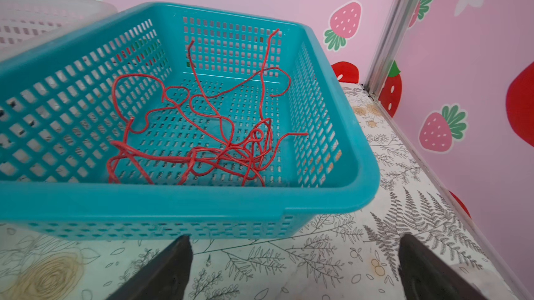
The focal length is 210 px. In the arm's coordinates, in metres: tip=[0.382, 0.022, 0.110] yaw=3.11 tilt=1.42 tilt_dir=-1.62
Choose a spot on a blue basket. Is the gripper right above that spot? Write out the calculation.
Blue basket: at (59, 123)
Going straight down, the gripper lands: below the picture
Offset right in the picture ≈ -0.190 m
Offset up in the picture ≈ 0.097 m
Picture right, in the arm's axes = (cos(yaw), sin(yaw)) = (cos(3.11), sin(3.11)) = (-1.000, 0.032)
Picture up, in the arm's axes = (-sin(yaw), cos(yaw)) = (-0.032, -1.000)
Move = offset right × picture right + offset up × picture up = -0.190 × (-1.000, 0.032) + 0.097 × (-0.032, -1.000) = (0.187, -0.103) m
Goal = tip + move = (0.382, 0.022) + (0.187, -0.103) = (0.569, -0.081) m
Length of the move = √(0.187² + (-0.103)²) = 0.213 m
Lined up (within 0.02 m)? 0.213 ≥ 0.02, so no
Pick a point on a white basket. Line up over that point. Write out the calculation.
White basket: at (48, 15)
Going straight down, the gripper lands: below the picture
Offset right in the picture ≈ -0.331 m
Offset up in the picture ≈ 0.266 m
Picture right, in the arm's axes = (cos(yaw), sin(yaw)) = (cos(3.11), sin(3.11)) = (-1.000, 0.032)
Picture up, in the arm's axes = (-sin(yaw), cos(yaw)) = (-0.032, -1.000)
Move = offset right × picture right + offset up × picture up = -0.331 × (-1.000, 0.032) + 0.266 × (-0.032, -1.000) = (0.322, -0.277) m
Goal = tip + move = (0.382, 0.022) + (0.322, -0.277) = (0.704, -0.255) m
Length of the move = √(0.322² + (-0.277)²) = 0.425 m
Lined up to begin with (within 0.02 m)? 0.425 ≥ 0.02, so no
